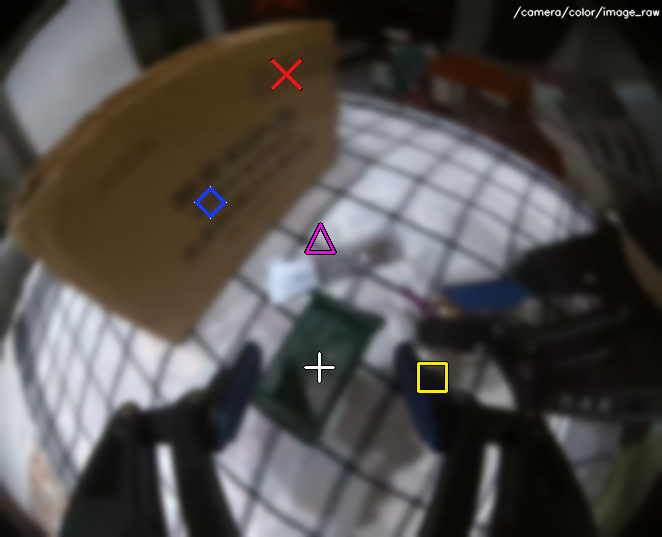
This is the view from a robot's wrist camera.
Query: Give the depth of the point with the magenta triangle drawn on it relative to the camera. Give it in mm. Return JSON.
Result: {"estimate_mm": 202}
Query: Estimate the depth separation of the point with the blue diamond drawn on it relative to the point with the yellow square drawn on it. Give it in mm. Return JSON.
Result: {"estimate_mm": 45}
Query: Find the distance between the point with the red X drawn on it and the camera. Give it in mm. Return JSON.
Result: {"estimate_mm": 117}
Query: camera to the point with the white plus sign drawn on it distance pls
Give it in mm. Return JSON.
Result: {"estimate_mm": 146}
